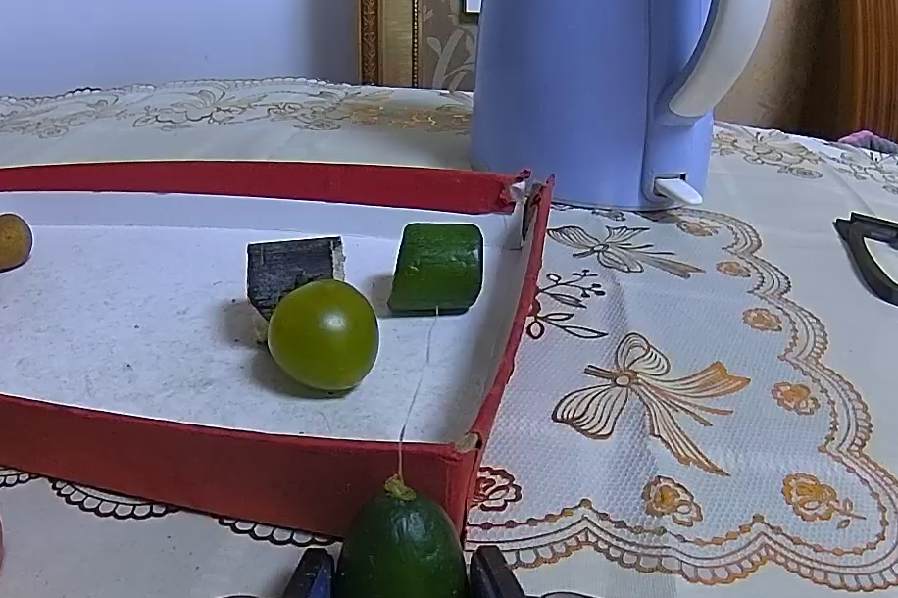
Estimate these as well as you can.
Is the green fruit at x=323, y=331's width under 2.5in? Reply YES or NO.
YES
What is the true 3D distance from the green fruit at x=323, y=331 to the tray at x=111, y=363? Roughly is fine.
3in
